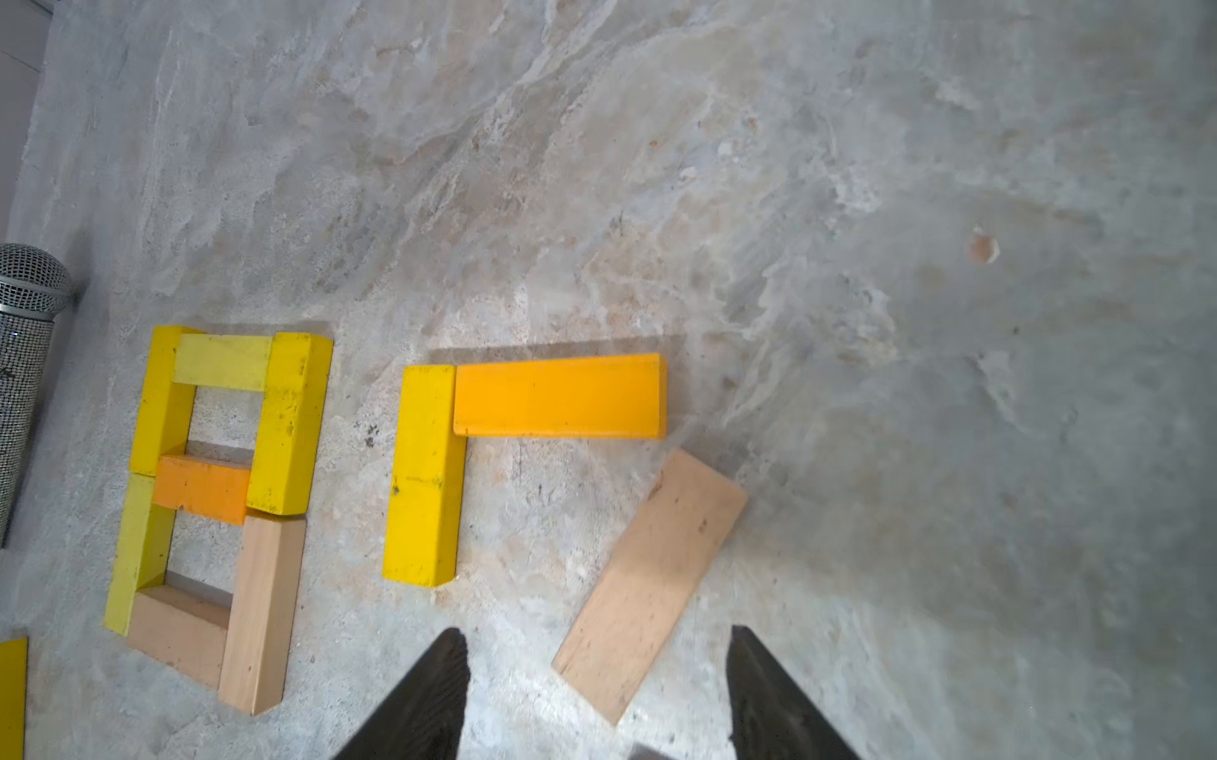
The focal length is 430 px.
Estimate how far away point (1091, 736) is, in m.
0.12
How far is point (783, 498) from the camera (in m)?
0.15
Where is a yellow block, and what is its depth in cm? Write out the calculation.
Location: (602, 397)
Edge pixels: (560, 360), (560, 436)
Size in pixels = 436 - 360 = 76 px
True size ≈ 2.9 cm
Depth = focal length * true size / size in pixels = 430 * 2.9 / 76 = 16.4 cm
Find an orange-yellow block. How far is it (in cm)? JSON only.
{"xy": [205, 486], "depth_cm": 24.8}
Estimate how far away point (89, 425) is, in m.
0.33
